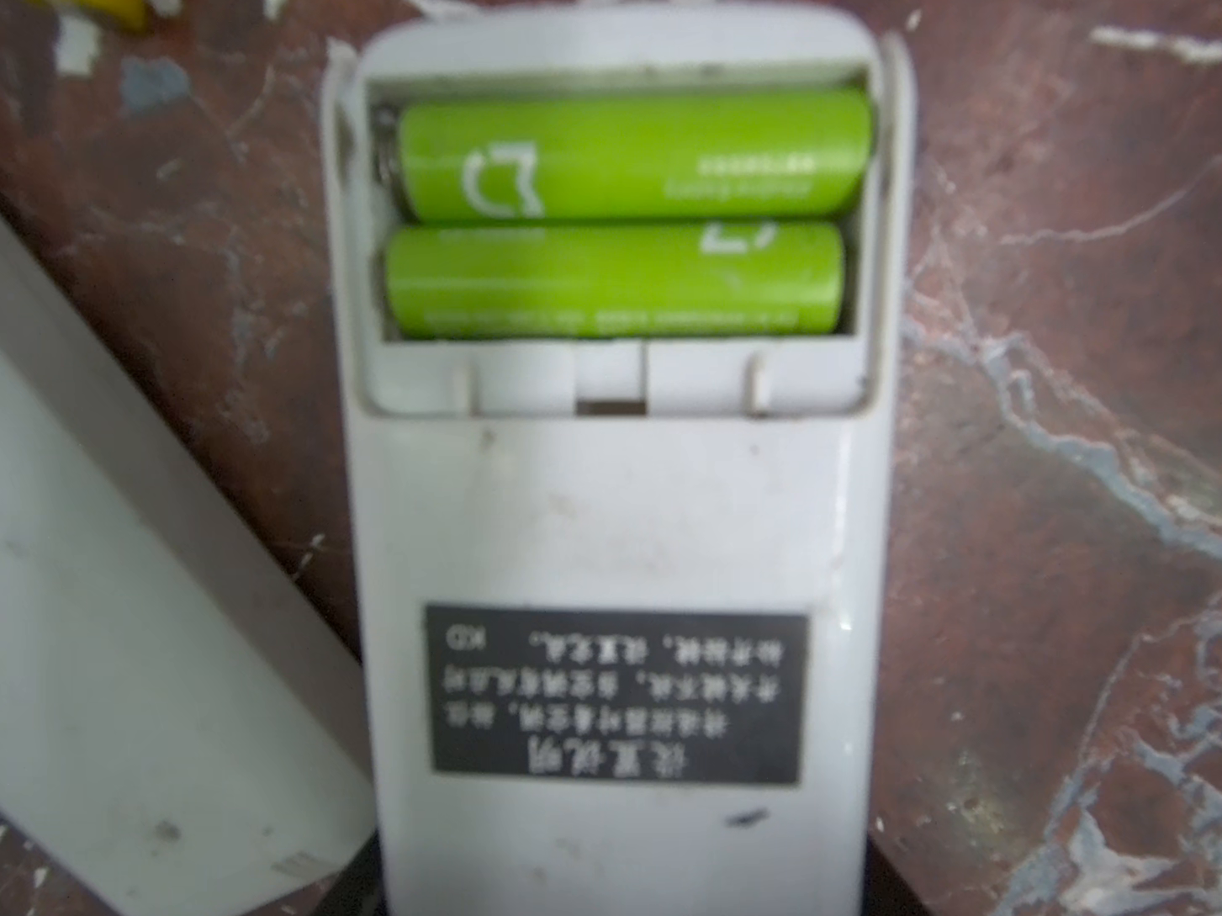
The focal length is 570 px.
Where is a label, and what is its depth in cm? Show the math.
Location: (622, 696)
Edge pixels: (430, 690), (803, 700)
Size in pixels = sqrt((803 - 430)^2 + (700 - 690)^2) = 373 px
Real size: about 3.7 cm
Depth = focal length * real size / size in pixels = 570 * 3.7 / 373 = 5.7 cm
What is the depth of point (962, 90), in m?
0.064
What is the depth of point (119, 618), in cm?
7.1
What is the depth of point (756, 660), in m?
0.056
